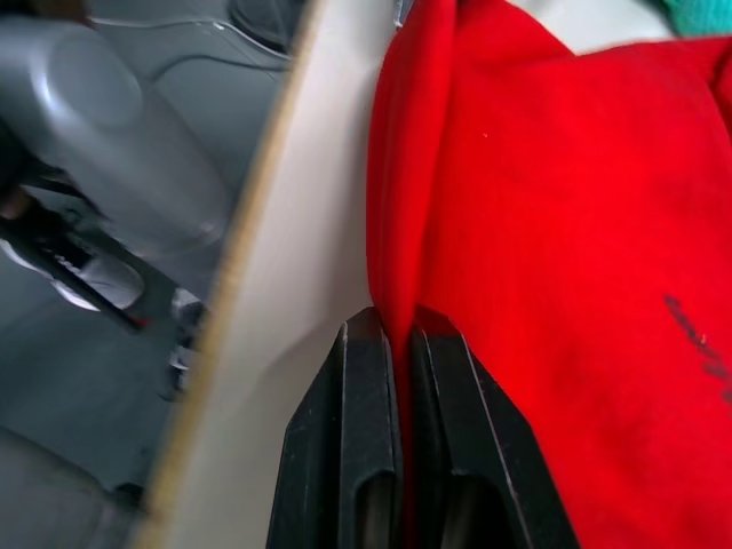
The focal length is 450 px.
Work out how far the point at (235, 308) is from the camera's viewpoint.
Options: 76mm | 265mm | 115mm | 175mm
115mm
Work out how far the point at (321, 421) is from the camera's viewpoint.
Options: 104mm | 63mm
63mm
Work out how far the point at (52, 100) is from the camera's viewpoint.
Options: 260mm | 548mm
260mm
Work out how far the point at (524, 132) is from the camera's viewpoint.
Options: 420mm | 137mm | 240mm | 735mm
137mm
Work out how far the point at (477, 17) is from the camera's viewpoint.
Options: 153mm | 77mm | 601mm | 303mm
153mm
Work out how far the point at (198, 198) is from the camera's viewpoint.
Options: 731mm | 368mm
368mm
